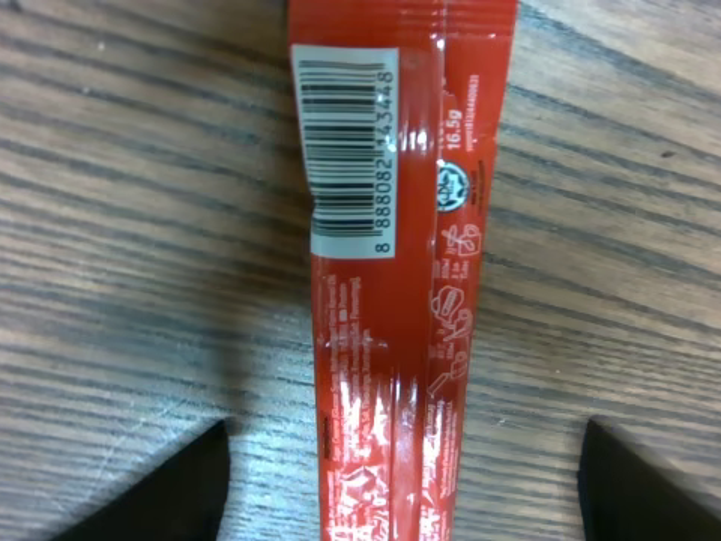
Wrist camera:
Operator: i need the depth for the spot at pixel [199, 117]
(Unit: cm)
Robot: 8.3 cm
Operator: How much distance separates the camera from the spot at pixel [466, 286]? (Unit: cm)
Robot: 7.9 cm
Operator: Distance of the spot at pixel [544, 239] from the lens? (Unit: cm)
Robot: 9.1 cm
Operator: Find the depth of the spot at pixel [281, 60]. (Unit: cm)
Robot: 8.0 cm
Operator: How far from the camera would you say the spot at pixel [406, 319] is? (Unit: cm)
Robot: 7.9 cm
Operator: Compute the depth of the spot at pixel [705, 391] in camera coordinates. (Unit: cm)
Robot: 10.4 cm
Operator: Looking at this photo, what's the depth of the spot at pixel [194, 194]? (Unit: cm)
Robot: 8.7 cm
